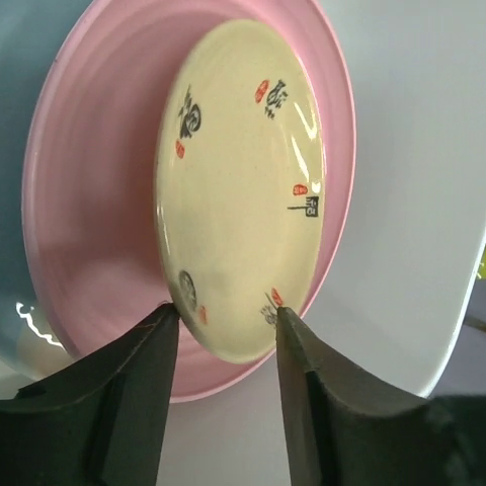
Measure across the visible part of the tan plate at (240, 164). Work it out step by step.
Physical span ≈ 13.0 cm
Edge pixels: (235, 362), (243, 20)
Span in the image = sqrt((243 - 235)^2 + (362 - 20)^2) = 342 px
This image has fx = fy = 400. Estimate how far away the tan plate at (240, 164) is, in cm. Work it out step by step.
Distance from the camera = focal length * physical span / span in the image = 400 * 13.0 / 342 = 15.2 cm
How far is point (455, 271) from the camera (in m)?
0.269
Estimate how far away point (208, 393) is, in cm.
19.6
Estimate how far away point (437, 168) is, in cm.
26.8
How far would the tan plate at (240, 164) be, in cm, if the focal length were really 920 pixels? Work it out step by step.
Distance from the camera = focal length * physical span / span in the image = 920 * 13.0 / 342 = 35.0 cm
